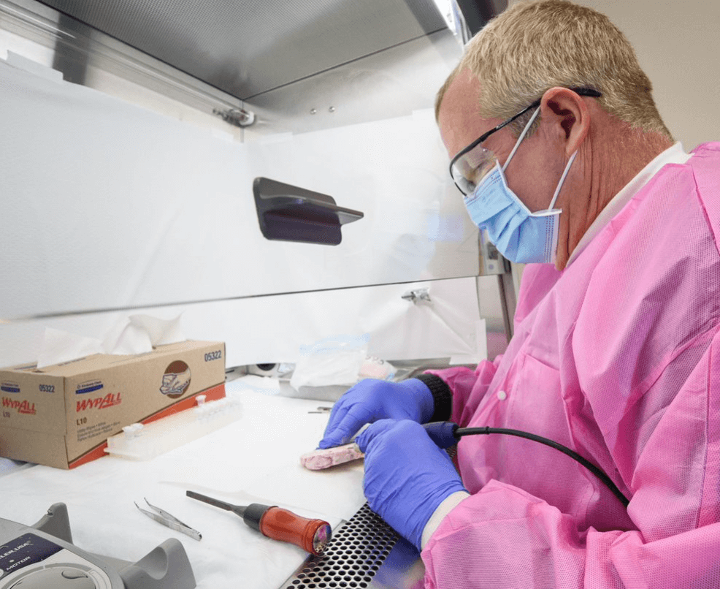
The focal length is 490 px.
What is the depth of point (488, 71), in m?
0.461
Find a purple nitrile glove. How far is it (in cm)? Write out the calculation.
Location: (405, 475)
Endpoints: (386, 419), (420, 548)
Span in pixels = √((420 - 386)² + (548 - 419)²) = 133 px
Physical span ≈ 11.1 cm
Depth = focal length · physical span / span in pixels = 490 · 11.1 / 133 = 40.9 cm
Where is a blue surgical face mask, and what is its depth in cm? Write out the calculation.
Location: (515, 215)
Endpoints: (493, 168), (541, 263)
Span in pixels = √((541 - 493)² + (263 - 168)²) = 106 px
Physical span ≈ 10.6 cm
Depth = focal length · physical span / span in pixels = 490 · 10.6 / 106 = 49.0 cm
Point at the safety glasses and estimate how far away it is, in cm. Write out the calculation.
Location: (483, 156)
Endpoints: (453, 178), (588, 88)
Span in pixels = √((588 - 453)² + (178 - 88)²) = 162 px
Physical span ≈ 16.6 cm
Depth = focal length · physical span / span in pixels = 490 · 16.6 / 162 = 50.2 cm
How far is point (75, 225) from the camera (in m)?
0.527
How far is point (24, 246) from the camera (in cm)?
47.6
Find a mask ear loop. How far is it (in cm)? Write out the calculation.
Location: (521, 137)
Endpoints: (502, 171), (539, 107)
Span in pixels = √((539 - 502)² + (171 - 107)²) = 74 px
Physical span ≈ 6.8 cm
Depth = focal length · physical span / span in pixels = 490 · 6.8 / 74 = 45.0 cm
